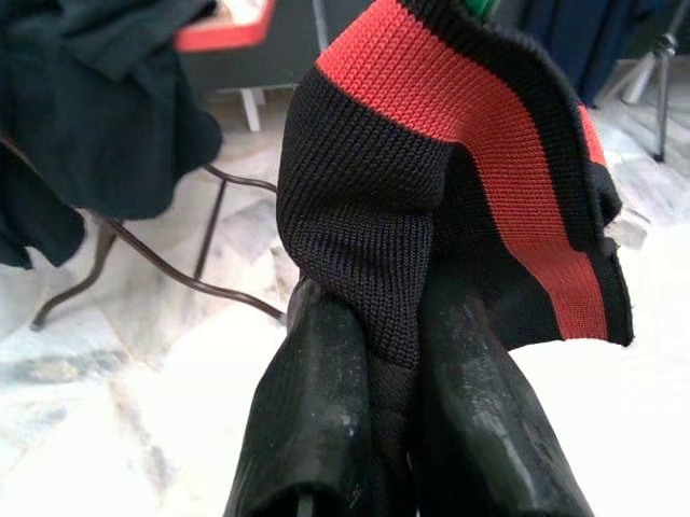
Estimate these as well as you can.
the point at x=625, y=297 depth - 7.9 cm.
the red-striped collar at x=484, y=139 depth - 6.9 cm.
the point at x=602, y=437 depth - 81.1 cm.
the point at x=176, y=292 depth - 108.5 cm.
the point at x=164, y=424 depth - 84.6 cm.
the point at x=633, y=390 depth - 87.0 cm.
